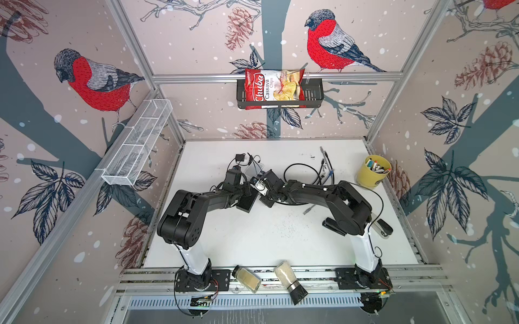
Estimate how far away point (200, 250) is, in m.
0.60
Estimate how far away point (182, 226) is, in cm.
47.8
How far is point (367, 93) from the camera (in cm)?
106.3
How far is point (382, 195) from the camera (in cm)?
99.8
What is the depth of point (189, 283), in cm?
73.3
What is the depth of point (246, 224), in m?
0.91
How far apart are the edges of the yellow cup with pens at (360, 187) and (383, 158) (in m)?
0.18
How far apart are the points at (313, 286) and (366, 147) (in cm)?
86.4
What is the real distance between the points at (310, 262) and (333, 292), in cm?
12.2
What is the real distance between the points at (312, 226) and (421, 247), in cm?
48.3
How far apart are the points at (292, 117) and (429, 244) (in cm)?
88.1
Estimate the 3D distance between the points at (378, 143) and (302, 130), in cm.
47.3
